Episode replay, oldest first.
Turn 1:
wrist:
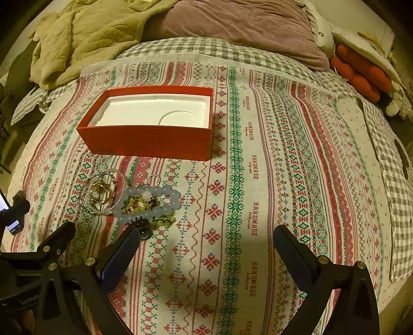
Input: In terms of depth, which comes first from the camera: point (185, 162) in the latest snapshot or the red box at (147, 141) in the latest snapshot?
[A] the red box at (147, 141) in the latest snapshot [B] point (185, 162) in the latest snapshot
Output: A
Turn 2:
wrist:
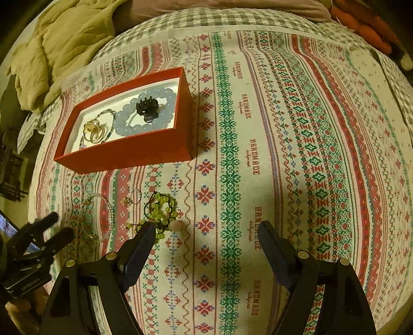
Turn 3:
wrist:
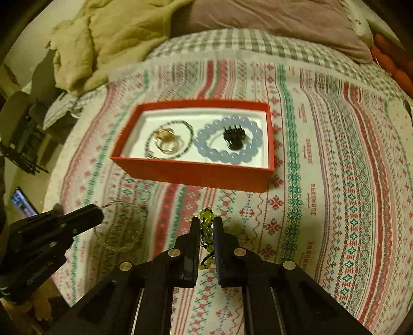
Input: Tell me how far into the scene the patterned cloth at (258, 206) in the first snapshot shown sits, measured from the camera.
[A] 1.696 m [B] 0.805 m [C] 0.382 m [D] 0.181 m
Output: D
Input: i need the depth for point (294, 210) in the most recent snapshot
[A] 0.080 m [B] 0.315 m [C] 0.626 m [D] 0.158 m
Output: D
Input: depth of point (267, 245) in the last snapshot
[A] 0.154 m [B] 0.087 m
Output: A
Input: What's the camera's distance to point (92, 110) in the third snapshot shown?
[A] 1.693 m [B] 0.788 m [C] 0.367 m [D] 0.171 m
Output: C
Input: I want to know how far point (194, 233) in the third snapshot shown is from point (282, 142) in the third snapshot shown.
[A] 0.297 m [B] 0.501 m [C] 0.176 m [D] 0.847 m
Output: C
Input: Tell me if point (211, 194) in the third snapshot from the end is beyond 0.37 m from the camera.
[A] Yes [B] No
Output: B
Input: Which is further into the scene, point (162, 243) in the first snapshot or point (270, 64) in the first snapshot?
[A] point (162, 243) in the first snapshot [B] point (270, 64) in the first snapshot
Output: B
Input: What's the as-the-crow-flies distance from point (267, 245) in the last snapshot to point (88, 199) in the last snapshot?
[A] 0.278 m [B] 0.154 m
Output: A
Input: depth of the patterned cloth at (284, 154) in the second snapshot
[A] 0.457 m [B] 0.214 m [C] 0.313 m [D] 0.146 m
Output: D
